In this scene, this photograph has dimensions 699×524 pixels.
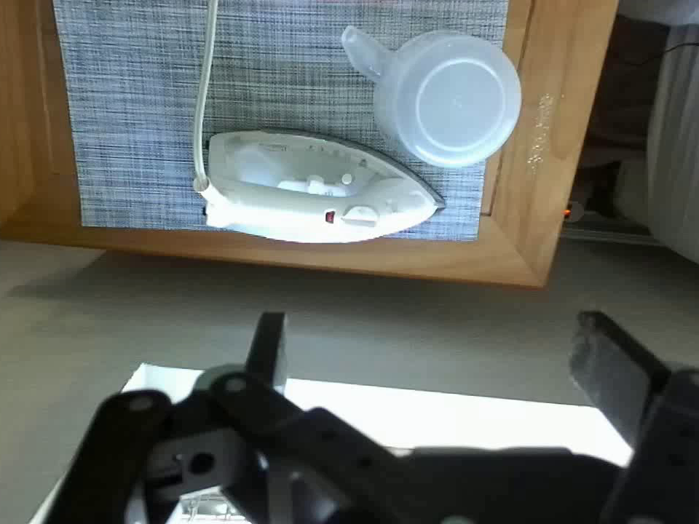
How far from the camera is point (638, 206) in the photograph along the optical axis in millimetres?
980

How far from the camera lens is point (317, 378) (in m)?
0.564

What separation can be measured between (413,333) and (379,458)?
56.5 cm

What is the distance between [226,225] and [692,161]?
0.698 meters

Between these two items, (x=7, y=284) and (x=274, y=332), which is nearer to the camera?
(x=274, y=332)

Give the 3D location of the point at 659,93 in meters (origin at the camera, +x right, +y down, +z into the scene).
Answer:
(0.490, -0.267, 0.865)

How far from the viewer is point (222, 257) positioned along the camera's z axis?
61.6cm

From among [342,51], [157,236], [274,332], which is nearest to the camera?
[274,332]

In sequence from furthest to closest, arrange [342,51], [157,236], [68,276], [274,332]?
1. [68,276]
2. [157,236]
3. [342,51]
4. [274,332]

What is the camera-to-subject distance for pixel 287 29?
1.751 ft

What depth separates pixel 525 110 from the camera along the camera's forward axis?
56.5cm

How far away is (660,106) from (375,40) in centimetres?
56.5

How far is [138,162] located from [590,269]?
0.677m

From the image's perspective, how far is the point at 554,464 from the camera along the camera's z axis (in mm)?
95

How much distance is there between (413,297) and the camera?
0.719 metres

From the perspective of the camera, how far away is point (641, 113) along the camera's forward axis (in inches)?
37.36

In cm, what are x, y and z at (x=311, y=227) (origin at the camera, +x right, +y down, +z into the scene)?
(-3.4, -3.0, 46.8)

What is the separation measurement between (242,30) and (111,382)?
0.375m

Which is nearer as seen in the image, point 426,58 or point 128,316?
point 426,58

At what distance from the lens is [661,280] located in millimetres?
839

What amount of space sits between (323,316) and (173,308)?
0.181 metres

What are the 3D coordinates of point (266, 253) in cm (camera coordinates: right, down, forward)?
(-9.6, -1.0, 61.2)

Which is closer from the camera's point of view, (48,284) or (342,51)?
(342,51)
